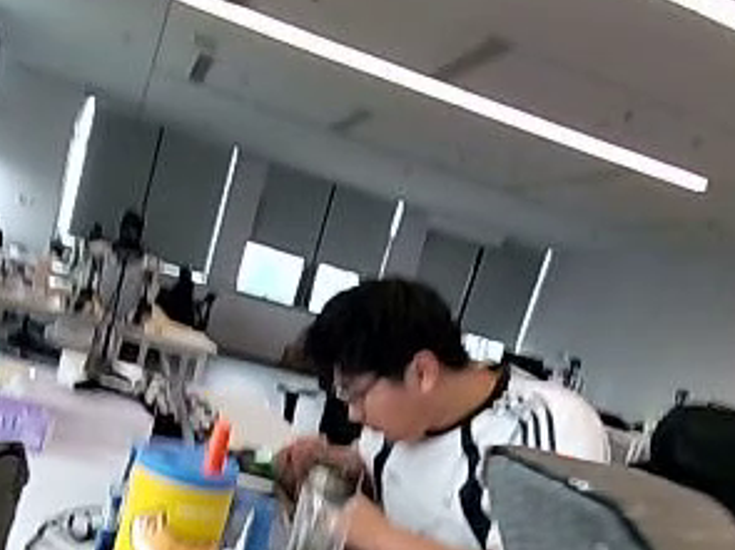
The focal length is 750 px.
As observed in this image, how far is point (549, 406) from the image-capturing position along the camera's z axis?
1.113 meters

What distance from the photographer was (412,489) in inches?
47.23

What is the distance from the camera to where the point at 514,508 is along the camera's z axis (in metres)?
0.088

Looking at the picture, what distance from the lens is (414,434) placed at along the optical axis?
117.3cm

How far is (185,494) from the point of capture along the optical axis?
0.515 meters
